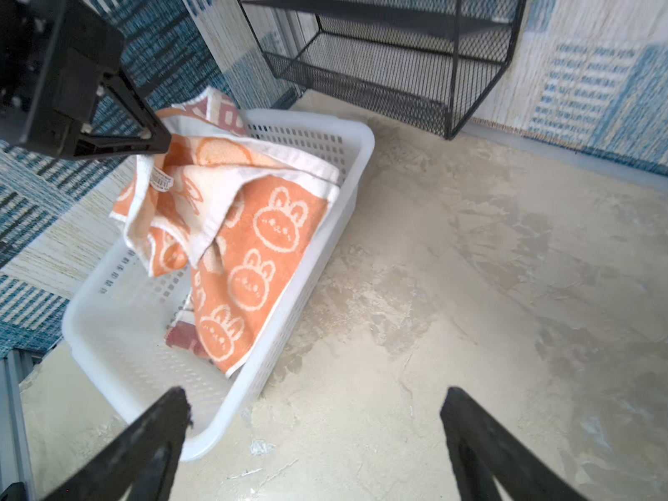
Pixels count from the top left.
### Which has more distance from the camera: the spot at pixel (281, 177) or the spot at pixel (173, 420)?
spot at pixel (281, 177)

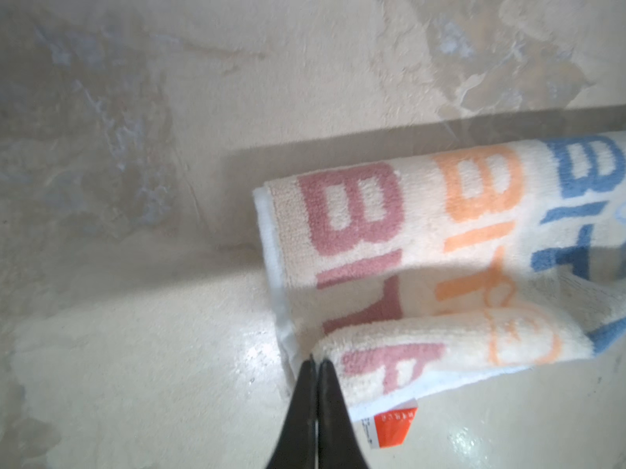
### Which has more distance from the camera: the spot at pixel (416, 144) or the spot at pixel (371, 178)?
spot at pixel (416, 144)

